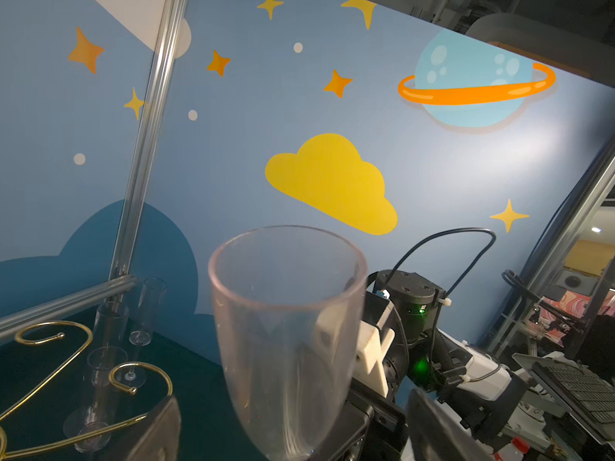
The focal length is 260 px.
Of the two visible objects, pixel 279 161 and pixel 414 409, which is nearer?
pixel 414 409

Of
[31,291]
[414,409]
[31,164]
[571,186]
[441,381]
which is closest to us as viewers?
[414,409]

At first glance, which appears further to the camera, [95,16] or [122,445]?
[95,16]

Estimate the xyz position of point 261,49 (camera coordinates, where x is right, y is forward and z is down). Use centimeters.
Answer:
(-11.0, 62.7, -39.0)

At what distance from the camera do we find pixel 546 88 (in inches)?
23.91

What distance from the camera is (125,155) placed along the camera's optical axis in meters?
0.625

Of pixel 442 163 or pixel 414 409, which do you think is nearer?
pixel 414 409

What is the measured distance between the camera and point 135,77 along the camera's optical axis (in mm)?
576

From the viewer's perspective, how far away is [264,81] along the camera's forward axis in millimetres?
635

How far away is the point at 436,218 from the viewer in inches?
25.59

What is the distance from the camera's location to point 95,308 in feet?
2.185

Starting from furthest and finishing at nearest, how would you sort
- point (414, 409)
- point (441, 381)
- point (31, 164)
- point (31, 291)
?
point (31, 291) → point (31, 164) → point (441, 381) → point (414, 409)

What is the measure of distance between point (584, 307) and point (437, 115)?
1.634ft

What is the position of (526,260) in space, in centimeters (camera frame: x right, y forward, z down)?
(52.0, 64.8, 7.0)

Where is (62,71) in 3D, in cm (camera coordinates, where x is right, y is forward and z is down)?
(-41.9, 43.8, -25.4)

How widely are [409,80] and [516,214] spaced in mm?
381

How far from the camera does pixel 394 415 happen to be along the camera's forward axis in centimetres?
20.8

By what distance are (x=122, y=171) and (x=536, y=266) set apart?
1.014 m

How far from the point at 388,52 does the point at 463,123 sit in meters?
0.224

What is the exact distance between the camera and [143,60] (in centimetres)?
58.4

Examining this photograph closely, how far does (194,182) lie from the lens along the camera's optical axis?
26.48 inches

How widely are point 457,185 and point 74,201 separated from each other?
2.831 feet

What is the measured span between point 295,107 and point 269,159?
128 mm
